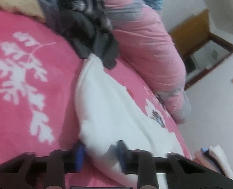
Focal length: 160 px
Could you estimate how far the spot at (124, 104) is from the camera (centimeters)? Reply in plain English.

The spot at (124, 104) sits 25.3 cm from the camera.

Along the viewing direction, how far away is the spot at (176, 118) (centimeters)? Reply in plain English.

The distance between the lens and the spot at (176, 118) is 120.9 cm.

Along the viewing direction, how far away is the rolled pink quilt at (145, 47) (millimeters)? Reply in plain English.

In camera coordinates, the rolled pink quilt at (145, 47) has a depth of 690 mm.

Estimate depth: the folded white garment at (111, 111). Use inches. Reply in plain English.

The folded white garment at (111, 111) sits 8.0 in from the camera.

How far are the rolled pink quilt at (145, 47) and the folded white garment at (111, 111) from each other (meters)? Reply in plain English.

Going straight from the rolled pink quilt at (145, 47) to the folded white garment at (111, 111) covers 0.557 m.

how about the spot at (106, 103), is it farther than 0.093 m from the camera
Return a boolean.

true

